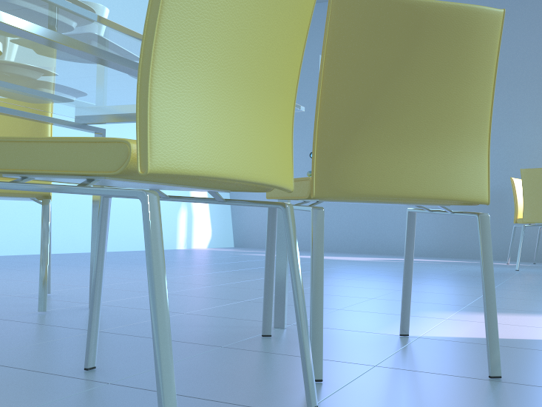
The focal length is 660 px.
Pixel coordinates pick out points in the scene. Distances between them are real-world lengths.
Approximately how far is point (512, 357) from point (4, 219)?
3.77m

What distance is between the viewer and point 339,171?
4.00 feet

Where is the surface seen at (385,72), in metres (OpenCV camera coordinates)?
(0.21, -0.24, 1.21)

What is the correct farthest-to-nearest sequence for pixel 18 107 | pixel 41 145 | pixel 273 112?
1. pixel 18 107
2. pixel 273 112
3. pixel 41 145

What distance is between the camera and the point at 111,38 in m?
1.10

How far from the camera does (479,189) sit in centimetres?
127

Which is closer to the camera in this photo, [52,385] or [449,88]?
[52,385]

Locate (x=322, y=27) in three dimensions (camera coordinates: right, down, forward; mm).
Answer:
(514, -1771, 6627)

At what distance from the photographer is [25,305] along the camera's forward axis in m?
2.04

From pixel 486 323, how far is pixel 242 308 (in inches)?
39.6

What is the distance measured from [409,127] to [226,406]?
1.99 feet

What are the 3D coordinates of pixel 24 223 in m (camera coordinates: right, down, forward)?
(-1.70, 0.14, 4.55)

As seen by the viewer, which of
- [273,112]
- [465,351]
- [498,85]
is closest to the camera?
[273,112]

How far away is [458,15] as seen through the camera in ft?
3.96

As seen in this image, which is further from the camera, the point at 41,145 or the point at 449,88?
the point at 449,88

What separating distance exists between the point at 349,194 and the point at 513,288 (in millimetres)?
2219

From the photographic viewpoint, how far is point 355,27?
1187 millimetres

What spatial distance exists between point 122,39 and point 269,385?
637 mm

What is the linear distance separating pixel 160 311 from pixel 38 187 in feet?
0.72

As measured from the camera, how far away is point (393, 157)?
4.03ft

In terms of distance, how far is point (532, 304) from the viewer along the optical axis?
8.12ft

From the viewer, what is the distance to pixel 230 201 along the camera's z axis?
41.5 inches

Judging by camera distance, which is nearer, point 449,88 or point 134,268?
point 449,88
